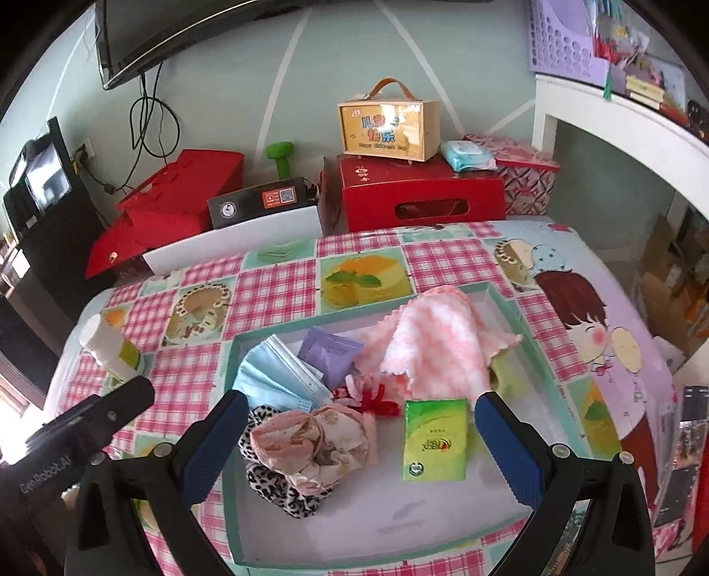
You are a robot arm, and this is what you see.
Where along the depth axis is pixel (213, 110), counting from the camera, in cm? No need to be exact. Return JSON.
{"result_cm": 49}
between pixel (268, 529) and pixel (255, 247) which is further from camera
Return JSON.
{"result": "pixel (255, 247)"}
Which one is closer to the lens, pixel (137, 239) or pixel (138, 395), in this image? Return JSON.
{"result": "pixel (138, 395)"}
